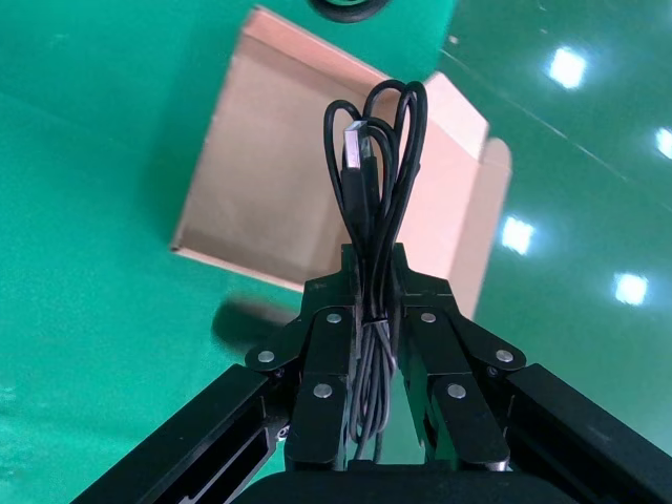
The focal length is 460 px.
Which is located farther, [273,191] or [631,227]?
[631,227]

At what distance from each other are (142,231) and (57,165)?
88 millimetres

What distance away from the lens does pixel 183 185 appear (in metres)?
0.445

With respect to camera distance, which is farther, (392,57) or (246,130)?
(392,57)

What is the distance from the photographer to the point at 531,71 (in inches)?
25.71

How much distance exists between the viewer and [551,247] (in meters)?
0.683

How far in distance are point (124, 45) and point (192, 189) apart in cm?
14.0

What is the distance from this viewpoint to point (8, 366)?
38.6 cm

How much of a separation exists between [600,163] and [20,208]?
779 mm

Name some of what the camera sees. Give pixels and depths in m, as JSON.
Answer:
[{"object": "box", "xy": [288, 189], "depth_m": 0.494}]

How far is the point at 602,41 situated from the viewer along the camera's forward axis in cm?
72.3

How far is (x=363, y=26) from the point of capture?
52.9 cm

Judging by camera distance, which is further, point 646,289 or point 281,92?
point 646,289

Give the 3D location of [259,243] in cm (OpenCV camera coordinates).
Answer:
(-7.9, -0.9, 48.1)

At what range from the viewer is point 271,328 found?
19.26 inches

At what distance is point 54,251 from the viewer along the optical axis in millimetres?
399

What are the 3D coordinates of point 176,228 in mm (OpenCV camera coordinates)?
(-153, -23, 443)

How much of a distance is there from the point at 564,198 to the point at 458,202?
21.0cm
